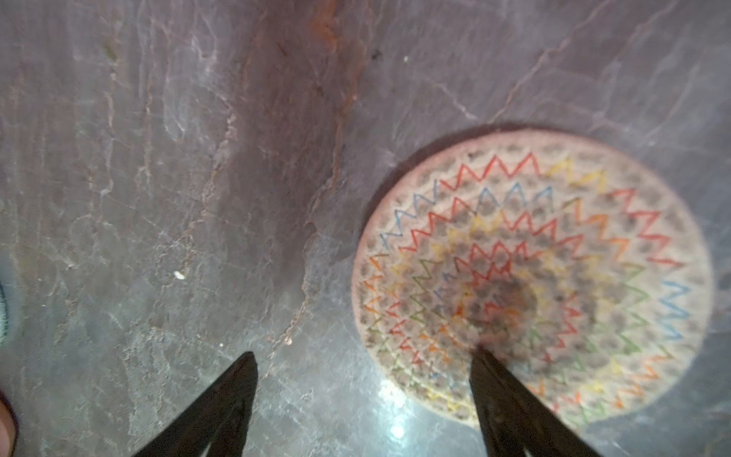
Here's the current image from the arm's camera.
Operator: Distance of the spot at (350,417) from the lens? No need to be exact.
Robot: The spot at (350,417) is at a depth of 12 centimeters.
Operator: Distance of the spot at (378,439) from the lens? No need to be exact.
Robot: The spot at (378,439) is at a depth of 12 centimeters.
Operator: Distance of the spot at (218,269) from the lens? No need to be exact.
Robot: The spot at (218,269) is at a depth of 12 centimeters.
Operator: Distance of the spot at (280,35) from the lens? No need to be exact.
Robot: The spot at (280,35) is at a depth of 9 centimeters.
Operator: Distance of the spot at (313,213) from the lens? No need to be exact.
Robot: The spot at (313,213) is at a depth of 10 centimeters.
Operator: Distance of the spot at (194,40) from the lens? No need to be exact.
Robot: The spot at (194,40) is at a depth of 10 centimeters.
